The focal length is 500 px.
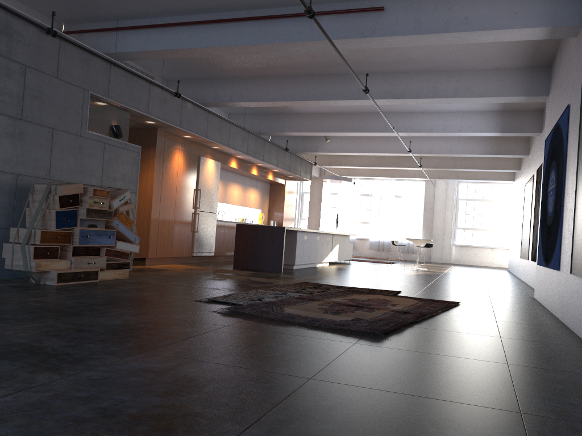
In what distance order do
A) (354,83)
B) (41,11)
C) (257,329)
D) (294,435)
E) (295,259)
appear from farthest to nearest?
(295,259) > (354,83) > (41,11) > (257,329) > (294,435)

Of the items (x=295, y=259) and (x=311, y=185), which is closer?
(x=295, y=259)

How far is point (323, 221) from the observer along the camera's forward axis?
22.2 meters

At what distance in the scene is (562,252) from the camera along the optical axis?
621 centimetres

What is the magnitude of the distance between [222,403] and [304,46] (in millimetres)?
5868

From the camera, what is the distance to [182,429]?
2.00m

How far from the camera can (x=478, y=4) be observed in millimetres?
6213

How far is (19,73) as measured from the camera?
633 centimetres

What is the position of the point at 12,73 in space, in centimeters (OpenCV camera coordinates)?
(-372, -193, 624)

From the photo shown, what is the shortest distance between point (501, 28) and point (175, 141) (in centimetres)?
677

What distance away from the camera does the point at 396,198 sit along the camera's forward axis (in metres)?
23.7

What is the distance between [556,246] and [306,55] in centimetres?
515

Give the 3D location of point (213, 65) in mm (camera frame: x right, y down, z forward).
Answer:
(-1910, -3163, 9695)

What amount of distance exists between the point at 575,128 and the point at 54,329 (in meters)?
5.74

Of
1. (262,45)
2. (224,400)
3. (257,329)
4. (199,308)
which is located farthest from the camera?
(262,45)

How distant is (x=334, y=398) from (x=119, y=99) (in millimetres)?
7070

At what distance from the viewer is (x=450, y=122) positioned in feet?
39.0

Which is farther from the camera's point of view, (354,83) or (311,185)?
(311,185)

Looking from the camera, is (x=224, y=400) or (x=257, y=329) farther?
(x=257, y=329)

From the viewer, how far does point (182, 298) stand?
569 centimetres

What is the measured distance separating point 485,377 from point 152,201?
8073 mm

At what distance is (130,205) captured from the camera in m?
7.31

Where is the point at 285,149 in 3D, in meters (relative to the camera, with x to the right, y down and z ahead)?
(-0.79, -2.33, 14.78)
